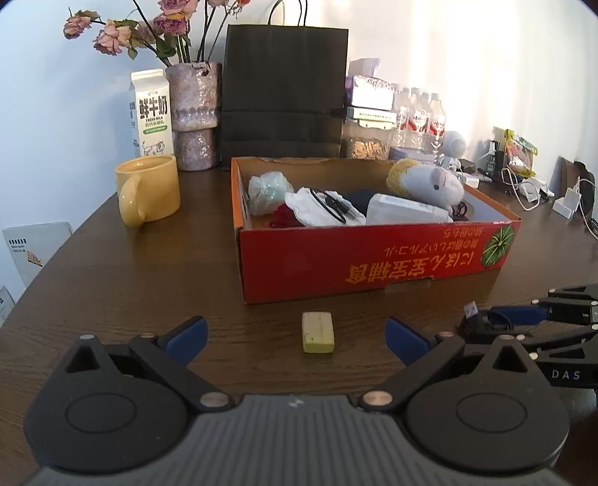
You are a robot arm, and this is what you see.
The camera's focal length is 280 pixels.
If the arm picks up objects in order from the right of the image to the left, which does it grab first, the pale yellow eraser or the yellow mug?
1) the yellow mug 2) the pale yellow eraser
2
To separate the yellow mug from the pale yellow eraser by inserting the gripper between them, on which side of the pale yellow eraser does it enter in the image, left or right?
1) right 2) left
2
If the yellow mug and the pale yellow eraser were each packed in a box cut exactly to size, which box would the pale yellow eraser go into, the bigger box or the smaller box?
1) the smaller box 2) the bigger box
1
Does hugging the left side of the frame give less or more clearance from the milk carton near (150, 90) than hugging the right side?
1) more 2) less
2
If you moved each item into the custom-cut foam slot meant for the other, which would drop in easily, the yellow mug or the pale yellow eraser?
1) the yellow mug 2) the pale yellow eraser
2
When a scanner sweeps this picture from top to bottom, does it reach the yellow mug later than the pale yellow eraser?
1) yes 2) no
2
